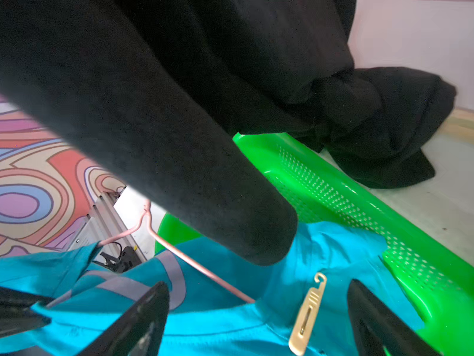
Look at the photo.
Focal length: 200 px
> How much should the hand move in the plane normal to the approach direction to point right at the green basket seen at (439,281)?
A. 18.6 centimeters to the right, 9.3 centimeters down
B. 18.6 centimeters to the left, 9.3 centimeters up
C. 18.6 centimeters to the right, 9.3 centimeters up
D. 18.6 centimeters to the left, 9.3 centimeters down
A
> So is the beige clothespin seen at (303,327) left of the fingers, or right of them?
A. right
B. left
A
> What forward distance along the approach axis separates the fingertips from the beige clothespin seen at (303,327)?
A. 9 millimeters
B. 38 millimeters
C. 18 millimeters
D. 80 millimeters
B
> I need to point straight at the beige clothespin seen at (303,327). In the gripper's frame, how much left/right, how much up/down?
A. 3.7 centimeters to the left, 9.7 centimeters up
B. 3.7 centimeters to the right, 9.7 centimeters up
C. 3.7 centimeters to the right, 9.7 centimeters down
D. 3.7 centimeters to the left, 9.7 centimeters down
C
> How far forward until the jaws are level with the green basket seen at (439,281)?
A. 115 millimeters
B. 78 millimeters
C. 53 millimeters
B
